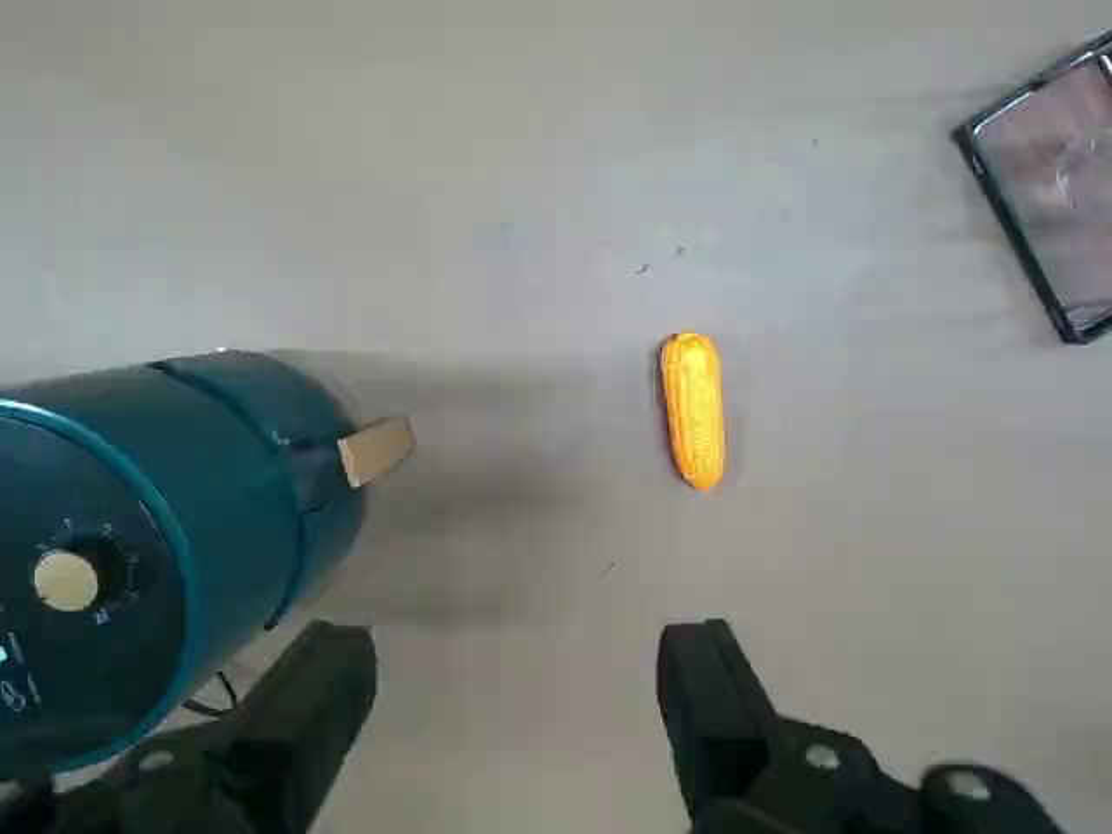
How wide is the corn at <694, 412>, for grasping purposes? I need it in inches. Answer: 1.8 inches
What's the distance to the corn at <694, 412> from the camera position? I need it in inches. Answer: 21.7 inches
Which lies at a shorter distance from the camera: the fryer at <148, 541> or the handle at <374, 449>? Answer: the fryer
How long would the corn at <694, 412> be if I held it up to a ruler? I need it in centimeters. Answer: 13.2 centimeters
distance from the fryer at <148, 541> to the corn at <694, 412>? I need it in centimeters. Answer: 38.9 centimeters
